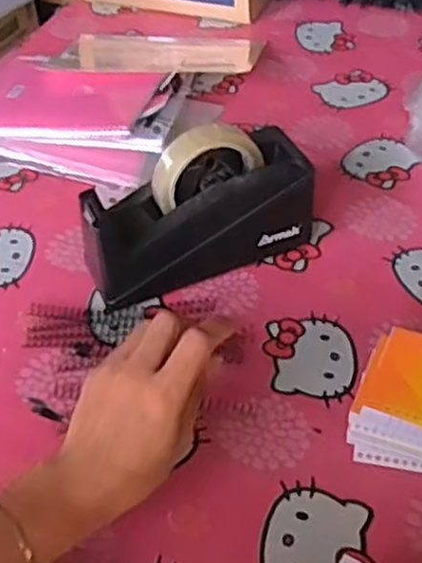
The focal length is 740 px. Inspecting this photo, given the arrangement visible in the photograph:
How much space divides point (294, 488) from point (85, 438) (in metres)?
0.160

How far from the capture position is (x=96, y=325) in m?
0.641

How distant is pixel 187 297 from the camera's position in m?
0.664

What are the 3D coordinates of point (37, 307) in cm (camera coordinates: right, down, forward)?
(-15.5, 2.3, 66.1)

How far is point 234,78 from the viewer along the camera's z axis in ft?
3.010

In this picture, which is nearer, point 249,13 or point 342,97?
point 342,97

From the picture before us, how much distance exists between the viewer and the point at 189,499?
20.91 inches

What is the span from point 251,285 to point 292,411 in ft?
0.458

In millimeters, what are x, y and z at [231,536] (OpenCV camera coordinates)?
(14, 173, 509)

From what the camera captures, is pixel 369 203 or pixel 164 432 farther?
pixel 369 203

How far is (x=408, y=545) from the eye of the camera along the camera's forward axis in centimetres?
49.6

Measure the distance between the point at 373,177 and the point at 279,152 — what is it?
0.466ft

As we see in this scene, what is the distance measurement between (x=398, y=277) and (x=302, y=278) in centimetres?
8.7

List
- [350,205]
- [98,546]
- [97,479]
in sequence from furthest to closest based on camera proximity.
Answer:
[350,205]
[98,546]
[97,479]

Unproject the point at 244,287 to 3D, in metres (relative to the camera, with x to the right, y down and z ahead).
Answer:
(0.030, 0.005, 0.670)

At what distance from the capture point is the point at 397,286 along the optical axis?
0.659m

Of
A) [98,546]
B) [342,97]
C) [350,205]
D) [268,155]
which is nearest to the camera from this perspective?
[98,546]

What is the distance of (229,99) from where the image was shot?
0.892 meters

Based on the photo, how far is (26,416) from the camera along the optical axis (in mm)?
585

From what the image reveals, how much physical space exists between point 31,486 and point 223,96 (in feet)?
1.891

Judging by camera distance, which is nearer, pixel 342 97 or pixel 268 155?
pixel 268 155

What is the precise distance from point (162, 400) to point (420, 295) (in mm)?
296

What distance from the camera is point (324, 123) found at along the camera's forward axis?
0.843 m
